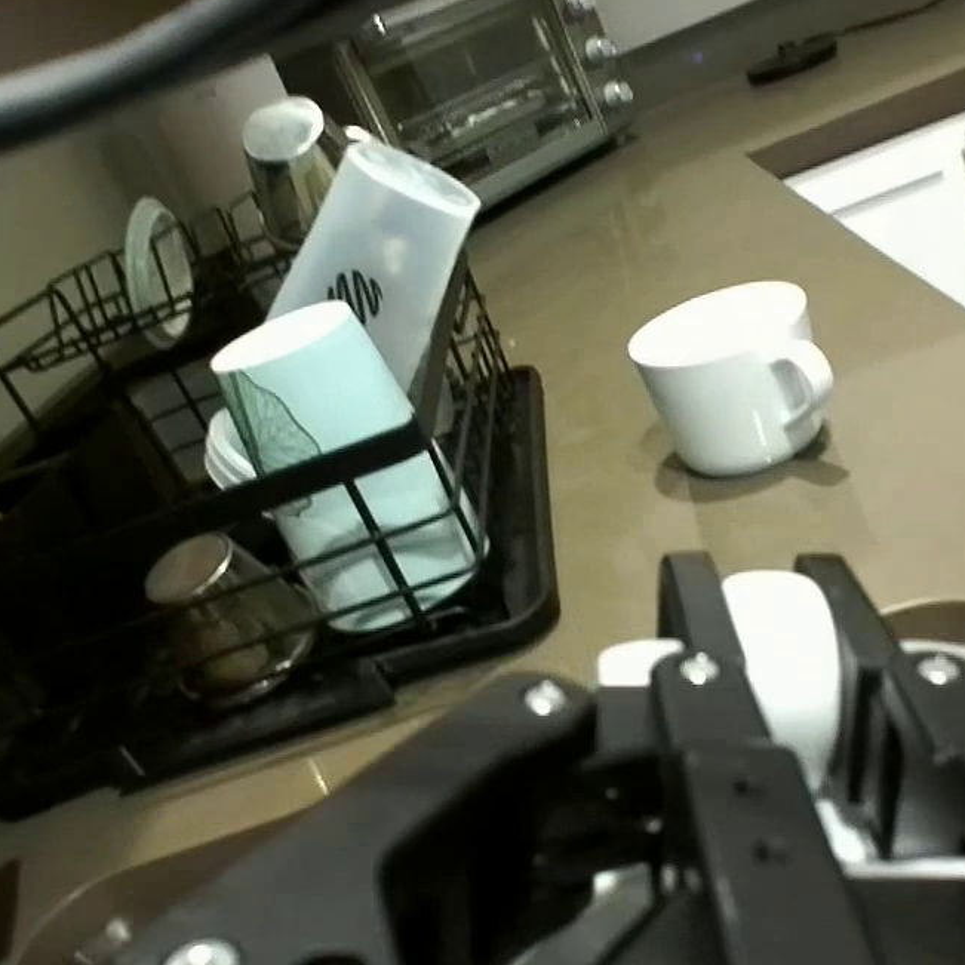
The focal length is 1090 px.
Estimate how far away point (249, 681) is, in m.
0.496
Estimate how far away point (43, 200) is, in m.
1.015
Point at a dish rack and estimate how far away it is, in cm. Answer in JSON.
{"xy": [17, 627], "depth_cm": 48.5}
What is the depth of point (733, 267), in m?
0.899
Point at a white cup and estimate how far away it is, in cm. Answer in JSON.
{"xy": [734, 368], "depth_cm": 51.0}
